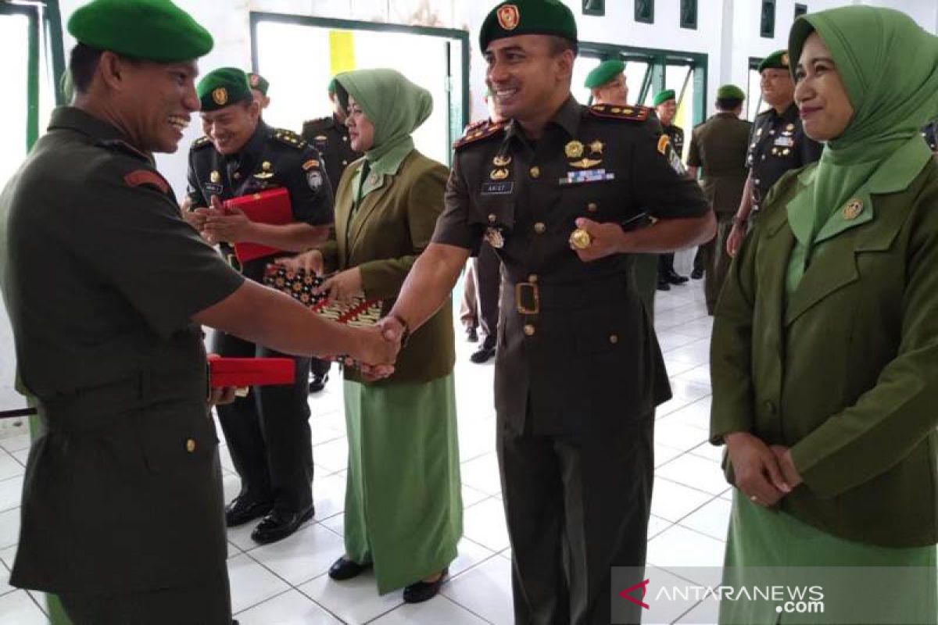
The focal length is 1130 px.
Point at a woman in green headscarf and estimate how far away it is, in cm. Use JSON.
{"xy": [422, 376], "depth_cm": 319.5}
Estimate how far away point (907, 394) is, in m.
2.107
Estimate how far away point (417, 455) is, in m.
3.254
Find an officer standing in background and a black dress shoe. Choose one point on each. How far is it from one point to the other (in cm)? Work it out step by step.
Officer standing in background: pixel (309, 191), depth ≈ 362.7 cm
Black dress shoe: pixel (280, 525), depth ≈ 371.3 cm
Offset in the image plane ≈ 109.1 cm
Depth offset = 371.3 − 362.7 = 8.6 cm
Straight-line distance = √(offset in the image plane² + depth offset²) = √(109.1² + 8.6²) = 109.4 cm
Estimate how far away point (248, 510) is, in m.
3.822
